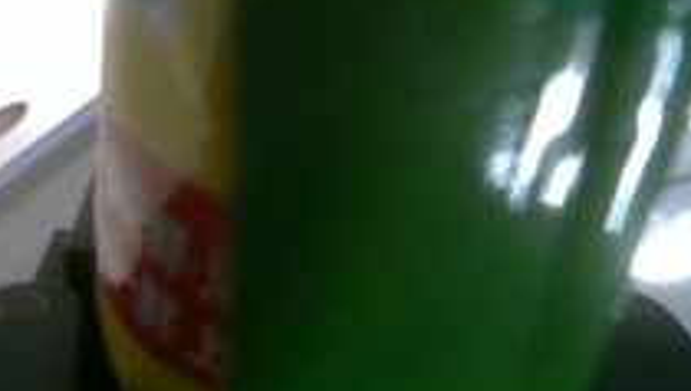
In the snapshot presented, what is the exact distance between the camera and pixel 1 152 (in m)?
0.397

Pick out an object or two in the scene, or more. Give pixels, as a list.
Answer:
- glossy bag (399, 142)

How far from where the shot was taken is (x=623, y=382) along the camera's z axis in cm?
7.3

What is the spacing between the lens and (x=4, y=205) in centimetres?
119.5

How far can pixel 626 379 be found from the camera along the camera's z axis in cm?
7.3

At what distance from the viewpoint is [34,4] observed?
30.7cm

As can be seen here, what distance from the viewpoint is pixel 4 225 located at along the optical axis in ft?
3.921
